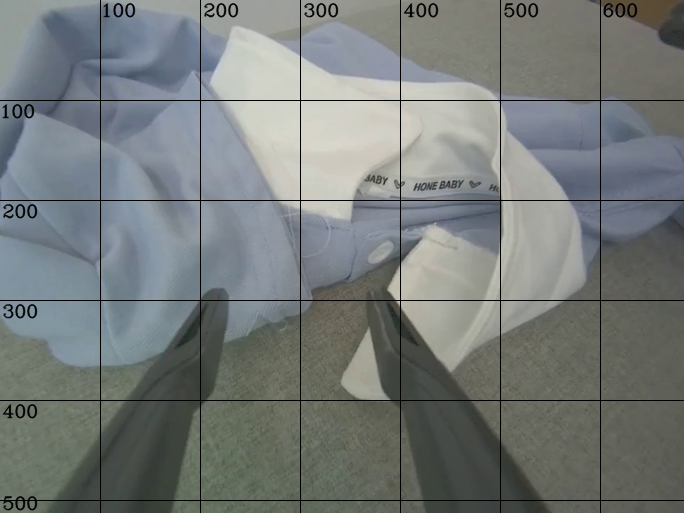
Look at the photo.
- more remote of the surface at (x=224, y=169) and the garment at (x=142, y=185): the surface at (x=224, y=169)
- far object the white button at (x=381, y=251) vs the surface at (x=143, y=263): the white button at (x=381, y=251)
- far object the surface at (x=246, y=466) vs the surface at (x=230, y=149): the surface at (x=230, y=149)
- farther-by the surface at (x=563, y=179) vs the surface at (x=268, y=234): 2.5 cm
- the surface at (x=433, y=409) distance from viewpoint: 6.9 cm
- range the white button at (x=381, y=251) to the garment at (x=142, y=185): 10.1 cm
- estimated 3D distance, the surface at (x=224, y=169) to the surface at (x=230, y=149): 1.0 cm
